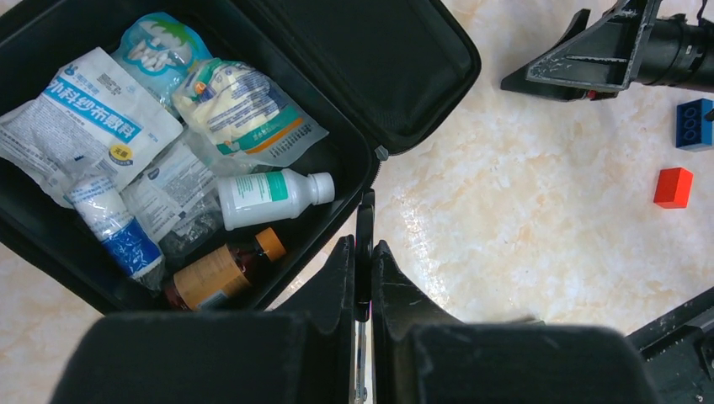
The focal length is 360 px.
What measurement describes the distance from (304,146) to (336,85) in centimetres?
6.4

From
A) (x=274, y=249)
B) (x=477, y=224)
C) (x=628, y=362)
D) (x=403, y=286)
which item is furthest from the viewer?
(x=477, y=224)

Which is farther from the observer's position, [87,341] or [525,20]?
[525,20]

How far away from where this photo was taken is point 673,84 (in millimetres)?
358

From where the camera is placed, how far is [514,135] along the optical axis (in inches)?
17.33

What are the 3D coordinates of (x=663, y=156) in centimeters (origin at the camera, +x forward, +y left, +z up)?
(50.6, -42.2, 6.5)

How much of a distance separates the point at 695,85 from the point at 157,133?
49.6 cm

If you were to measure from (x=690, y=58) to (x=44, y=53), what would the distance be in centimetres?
54.3

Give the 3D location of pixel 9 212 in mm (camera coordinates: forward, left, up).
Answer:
(251, 246, -7)

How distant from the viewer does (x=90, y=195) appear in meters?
0.254

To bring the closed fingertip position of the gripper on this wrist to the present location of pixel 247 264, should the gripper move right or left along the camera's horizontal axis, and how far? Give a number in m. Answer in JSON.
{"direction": "left", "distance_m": 0.095}

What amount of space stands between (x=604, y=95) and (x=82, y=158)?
1.552ft

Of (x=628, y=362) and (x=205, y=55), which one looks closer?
(x=628, y=362)

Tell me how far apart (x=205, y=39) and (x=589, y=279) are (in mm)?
516

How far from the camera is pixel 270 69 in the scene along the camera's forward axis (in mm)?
319

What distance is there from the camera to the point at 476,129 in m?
0.426

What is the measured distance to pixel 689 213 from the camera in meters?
0.514

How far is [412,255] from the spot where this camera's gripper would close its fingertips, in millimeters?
254

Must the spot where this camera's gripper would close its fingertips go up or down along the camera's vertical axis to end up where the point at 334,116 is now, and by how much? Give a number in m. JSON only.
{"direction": "up", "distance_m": 0.091}

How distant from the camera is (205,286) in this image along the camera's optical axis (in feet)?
0.937

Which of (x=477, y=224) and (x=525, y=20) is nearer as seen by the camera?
(x=477, y=224)

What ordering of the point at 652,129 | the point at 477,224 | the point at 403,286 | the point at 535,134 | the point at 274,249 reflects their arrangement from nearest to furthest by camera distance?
the point at 403,286 < the point at 274,249 < the point at 477,224 < the point at 535,134 < the point at 652,129

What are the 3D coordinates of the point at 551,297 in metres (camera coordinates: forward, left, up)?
(0.441, -0.231, -0.117)

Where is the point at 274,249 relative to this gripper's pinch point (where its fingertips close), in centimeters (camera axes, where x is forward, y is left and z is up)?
(16.6, 7.7, -2.2)

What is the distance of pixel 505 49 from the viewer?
1.457 ft

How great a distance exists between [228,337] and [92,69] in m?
0.330

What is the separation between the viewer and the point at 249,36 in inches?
11.69
